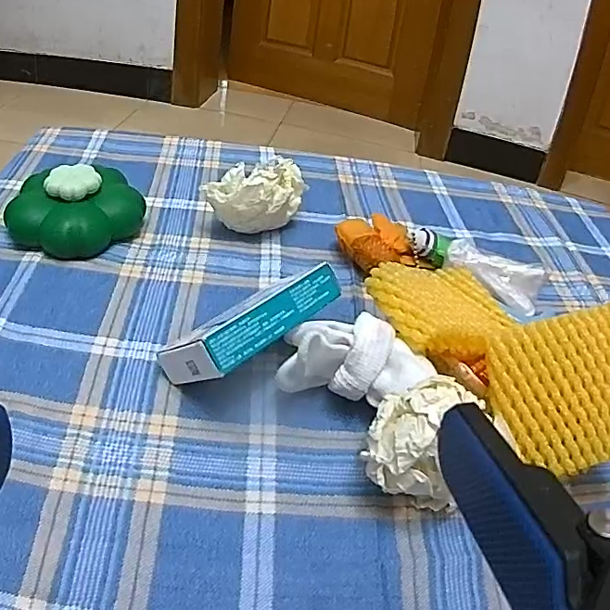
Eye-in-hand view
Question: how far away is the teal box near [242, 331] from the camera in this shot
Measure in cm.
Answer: 25.5 centimeters.

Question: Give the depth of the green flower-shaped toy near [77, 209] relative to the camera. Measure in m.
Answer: 0.357 meters.

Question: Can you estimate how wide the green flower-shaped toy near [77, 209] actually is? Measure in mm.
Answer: 94 millimeters.

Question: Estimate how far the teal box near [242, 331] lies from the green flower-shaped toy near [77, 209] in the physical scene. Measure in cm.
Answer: 15.8 centimeters.

